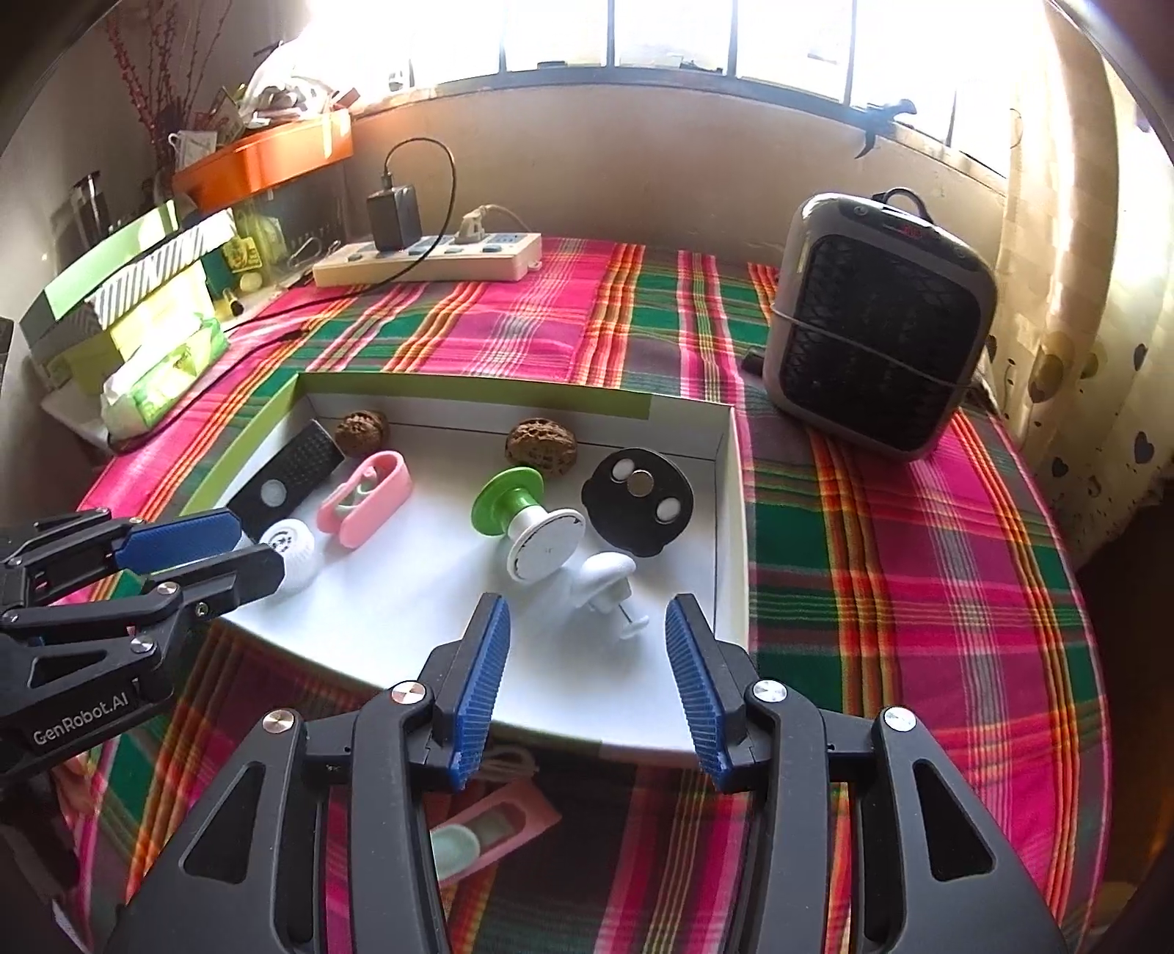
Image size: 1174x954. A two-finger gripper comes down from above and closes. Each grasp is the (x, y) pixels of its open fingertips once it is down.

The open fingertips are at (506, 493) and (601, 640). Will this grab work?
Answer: No

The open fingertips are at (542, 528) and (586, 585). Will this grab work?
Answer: Yes

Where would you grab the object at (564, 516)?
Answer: [[475, 604], [619, 526]]

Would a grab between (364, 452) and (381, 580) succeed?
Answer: Yes

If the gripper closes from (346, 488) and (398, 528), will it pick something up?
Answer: Yes

